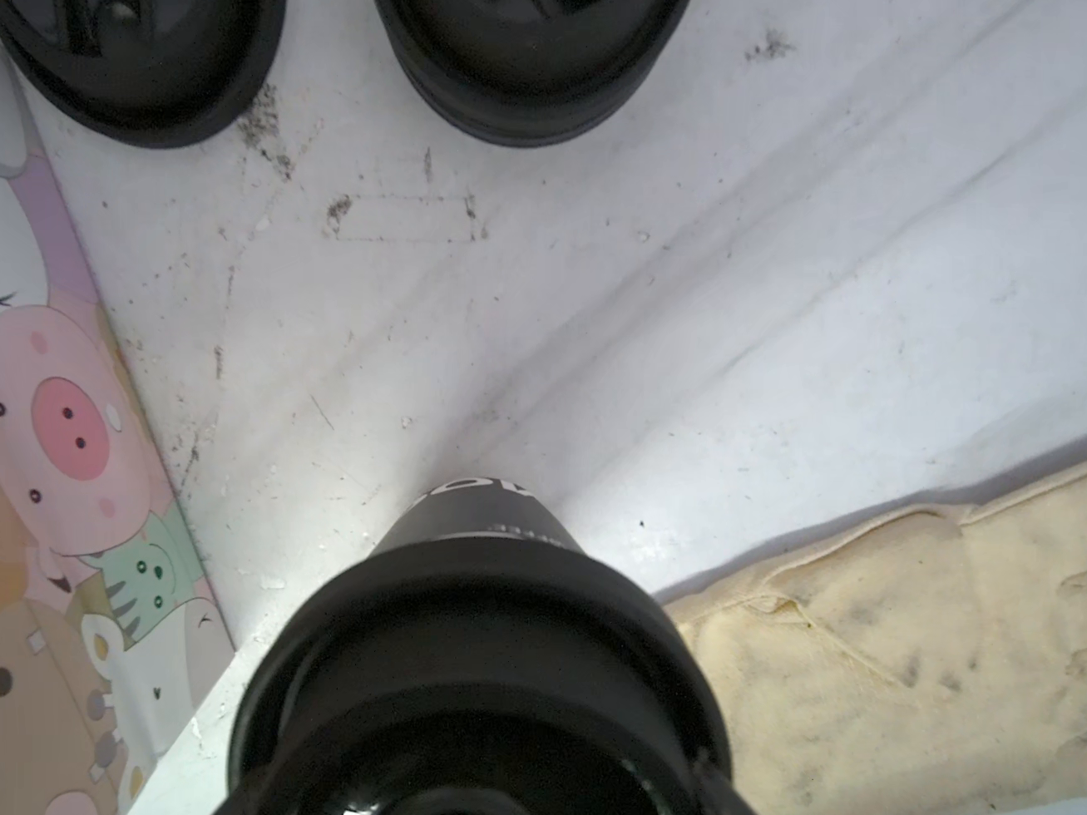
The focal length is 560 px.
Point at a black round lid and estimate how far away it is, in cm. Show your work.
Position in the image: (154, 64)
Endpoints: (20, 69), (268, 69)
Span in the image = 268 - 20 = 248 px
Real span ≈ 7.3 cm
Distance from the camera = focal length * real span / span in the image = 560 * 7.3 / 248 = 16.5 cm
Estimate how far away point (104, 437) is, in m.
0.18
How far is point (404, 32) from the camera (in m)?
0.15
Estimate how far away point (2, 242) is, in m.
0.16
